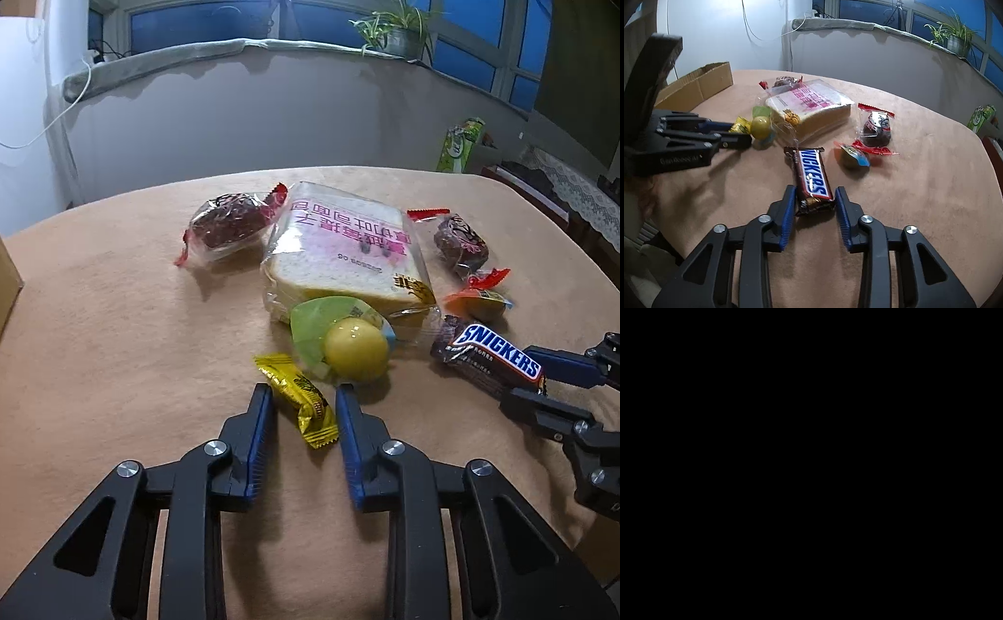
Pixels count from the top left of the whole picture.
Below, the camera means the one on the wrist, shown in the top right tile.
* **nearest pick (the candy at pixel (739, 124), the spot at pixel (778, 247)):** the spot at pixel (778, 247)
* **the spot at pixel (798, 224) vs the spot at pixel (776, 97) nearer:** the spot at pixel (798, 224)
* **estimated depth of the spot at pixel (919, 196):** 125 mm
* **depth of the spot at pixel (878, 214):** 116 mm
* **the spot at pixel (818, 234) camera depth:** 106 mm
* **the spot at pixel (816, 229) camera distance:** 108 mm
